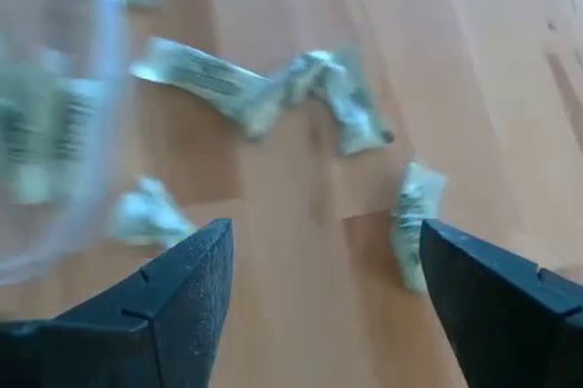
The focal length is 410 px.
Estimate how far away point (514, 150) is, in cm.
21.0
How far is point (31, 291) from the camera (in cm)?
17.7
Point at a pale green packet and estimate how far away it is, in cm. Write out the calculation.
Pixel: (425, 182)
Opposite edges: (404, 281), (425, 168)
Size in pixels = sqrt((425 - 404)^2 + (281 - 168)^2) = 115 px
Real size ≈ 5.7 cm
Distance = focal length * real size / size in pixels = 410 * 5.7 / 115 = 20.3 cm
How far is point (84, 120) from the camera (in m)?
0.197
